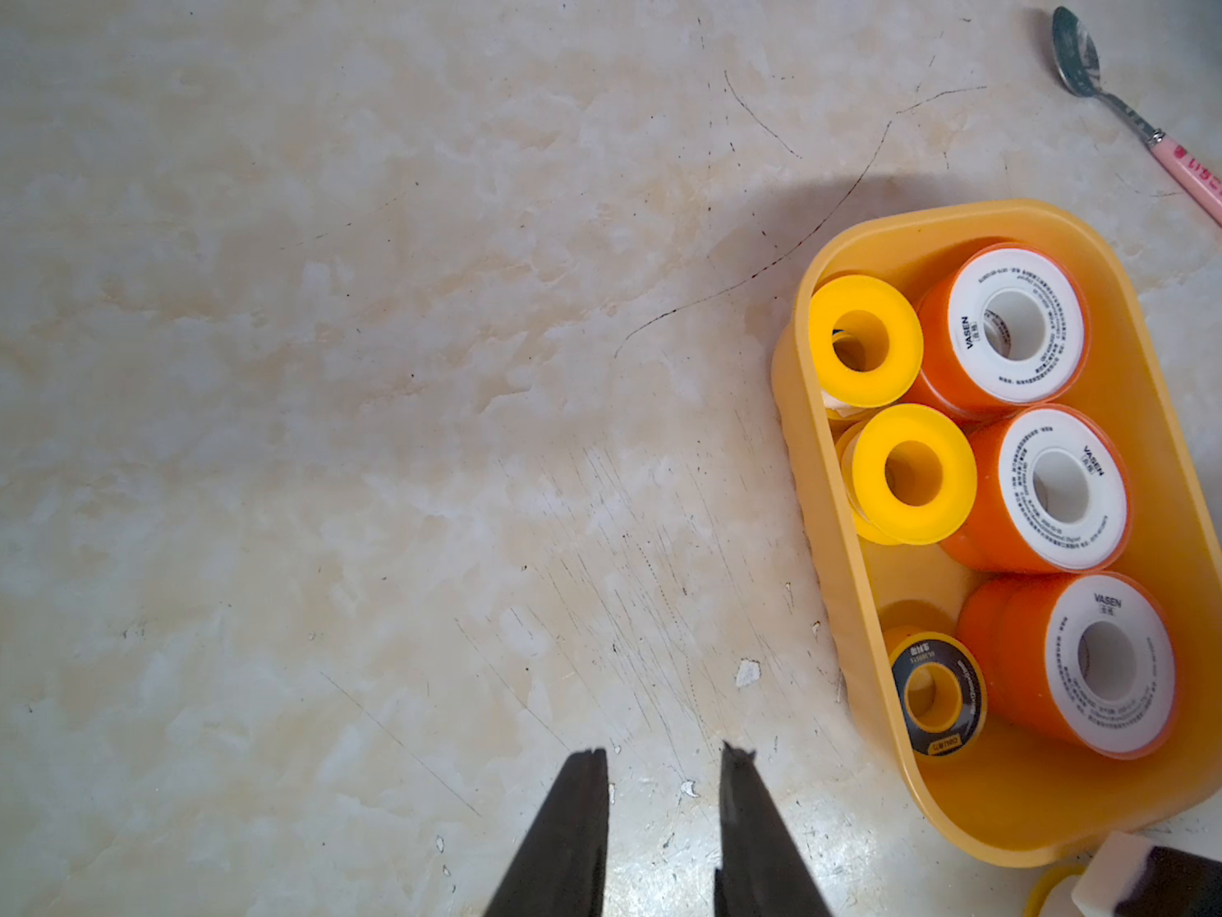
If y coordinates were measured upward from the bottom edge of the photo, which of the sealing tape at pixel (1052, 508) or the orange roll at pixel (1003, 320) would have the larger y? the orange roll
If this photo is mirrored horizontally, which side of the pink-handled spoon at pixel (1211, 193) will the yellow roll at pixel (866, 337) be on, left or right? right
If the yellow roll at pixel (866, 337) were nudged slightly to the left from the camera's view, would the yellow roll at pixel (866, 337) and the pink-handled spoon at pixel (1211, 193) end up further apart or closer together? further apart
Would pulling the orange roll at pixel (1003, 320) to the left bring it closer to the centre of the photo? yes
